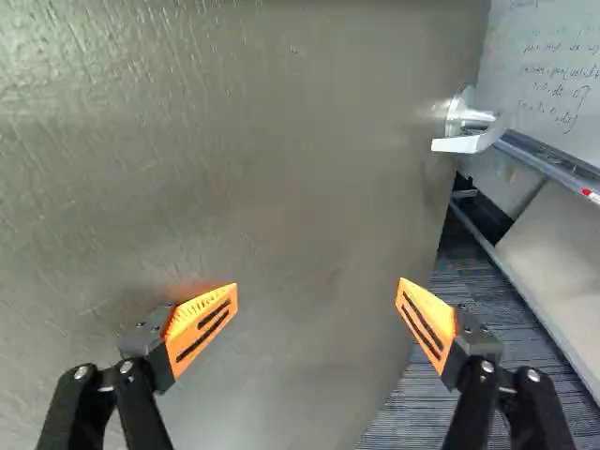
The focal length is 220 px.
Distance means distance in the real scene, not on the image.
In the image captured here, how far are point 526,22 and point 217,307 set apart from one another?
1.448 m

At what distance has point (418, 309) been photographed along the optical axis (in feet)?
0.484

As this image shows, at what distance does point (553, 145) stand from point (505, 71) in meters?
0.456

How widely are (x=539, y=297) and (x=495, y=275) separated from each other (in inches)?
8.75

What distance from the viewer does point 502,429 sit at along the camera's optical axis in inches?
29.53

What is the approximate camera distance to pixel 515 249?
120.2 centimetres

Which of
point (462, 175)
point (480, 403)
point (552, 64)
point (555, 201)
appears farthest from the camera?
point (462, 175)

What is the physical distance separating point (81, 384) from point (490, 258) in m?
1.732

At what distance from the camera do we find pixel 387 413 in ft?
2.781

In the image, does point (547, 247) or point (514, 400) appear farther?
point (547, 247)

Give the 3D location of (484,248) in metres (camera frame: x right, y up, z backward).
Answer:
(1.045, -0.093, -1.320)

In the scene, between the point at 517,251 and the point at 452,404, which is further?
the point at 517,251

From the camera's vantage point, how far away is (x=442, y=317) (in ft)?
0.435

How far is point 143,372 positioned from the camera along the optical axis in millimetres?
98

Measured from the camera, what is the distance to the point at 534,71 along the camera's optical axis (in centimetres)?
84.0

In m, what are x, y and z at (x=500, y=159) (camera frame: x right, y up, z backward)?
(1.290, 0.493, -1.488)

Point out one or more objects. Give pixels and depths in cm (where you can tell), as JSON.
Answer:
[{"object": "whiteboard", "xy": [548, 66], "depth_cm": 77.0}, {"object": "silver lever handle", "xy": [468, 137]}]

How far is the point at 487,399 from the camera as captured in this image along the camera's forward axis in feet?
0.290
